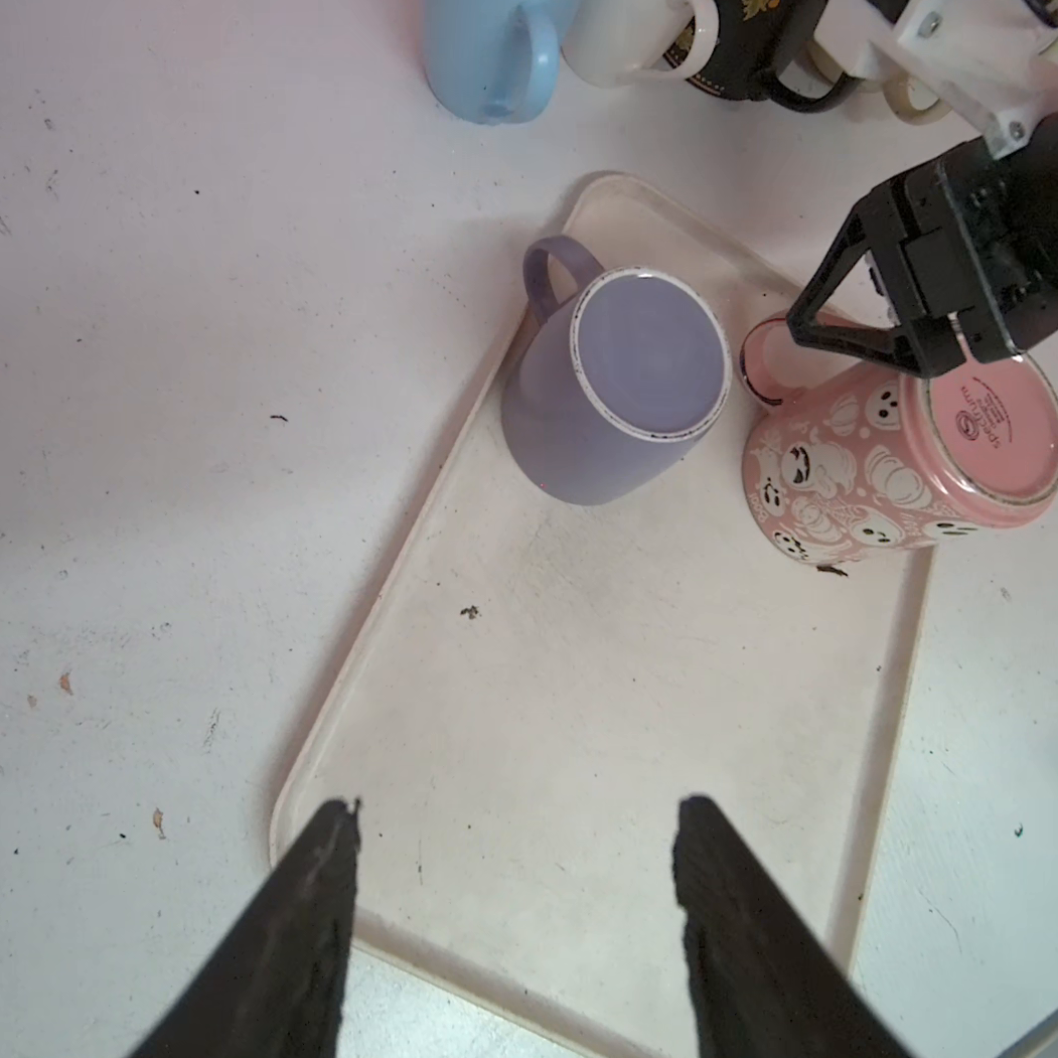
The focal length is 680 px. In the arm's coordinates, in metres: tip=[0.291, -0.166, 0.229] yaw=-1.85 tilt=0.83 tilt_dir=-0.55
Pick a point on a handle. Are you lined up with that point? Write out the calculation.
Handle: at (561, 248)
Spot straight below the gripper: (371, 751)
Offset right in the picture ≈ 0.067 m
Offset up in the picture ≈ 0.202 m
Picture right, in the arm's axes = (cos(yaw), sin(yaw)) = (cos(-1.85), sin(-1.85)) = (-0.276, -0.961)
Picture up, in the arm's axes = (-sin(yaw), cos(yaw)) = (0.961, -0.276)
Move = offset right * picture right + offset up * picture up = 0.067 * (-0.276, -0.961) + 0.202 * (0.961, -0.276) = (0.176, -0.120) m
New position = tip + move = (0.291, -0.166) + (0.176, -0.120) = (0.467, -0.286) m
Length of the move = sqrt(0.176^2 + (-0.120)^2) = 0.213 m
Lined up (within 0.02 m)? 0.213 >= 0.02, so no
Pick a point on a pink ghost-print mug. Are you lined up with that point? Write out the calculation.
Pink ghost-print mug: at (884, 457)
Spot straight below the gripper: (371, 751)
Offset right in the picture ≈ 0.203 m
Offset up in the picture ≈ 0.110 m
Picture right, in the arm's axes = (cos(yaw), sin(yaw)) = (cos(-1.85), sin(-1.85)) = (-0.276, -0.961)
Picture up, in the arm's axes = (-sin(yaw), cos(yaw)) = (0.961, -0.276)
Move = offset right * picture right + offset up * picture up = 0.203 * (-0.276, -0.961) + 0.110 * (0.961, -0.276) = (0.050, -0.225) m
New position = tip + move = (0.291, -0.166) + (0.050, -0.225) = (0.341, -0.391) m
Length of the move = sqrt(0.050^2 + (-0.225)^2) = 0.230 m
Lined up (within 0.02 m)? 0.230 >= 0.02, so no
